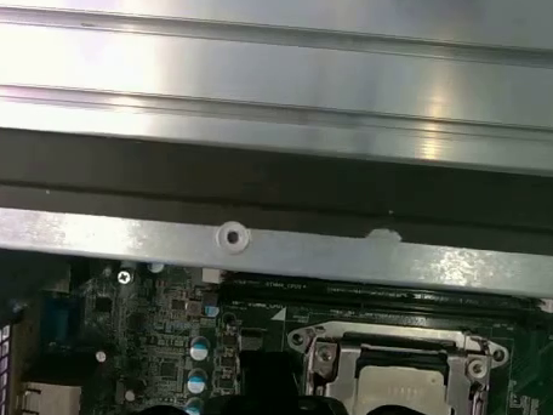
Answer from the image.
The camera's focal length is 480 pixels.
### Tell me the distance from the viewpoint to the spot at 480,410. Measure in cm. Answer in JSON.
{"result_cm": 23.2}

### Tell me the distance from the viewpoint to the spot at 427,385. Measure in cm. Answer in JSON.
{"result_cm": 22.7}

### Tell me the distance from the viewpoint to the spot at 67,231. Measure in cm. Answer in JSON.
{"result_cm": 7.3}

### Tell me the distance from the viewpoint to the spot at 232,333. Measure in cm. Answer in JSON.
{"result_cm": 22.8}

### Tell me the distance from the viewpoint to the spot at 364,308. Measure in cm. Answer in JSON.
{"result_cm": 23.1}

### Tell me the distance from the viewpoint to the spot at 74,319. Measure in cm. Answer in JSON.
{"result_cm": 22.0}

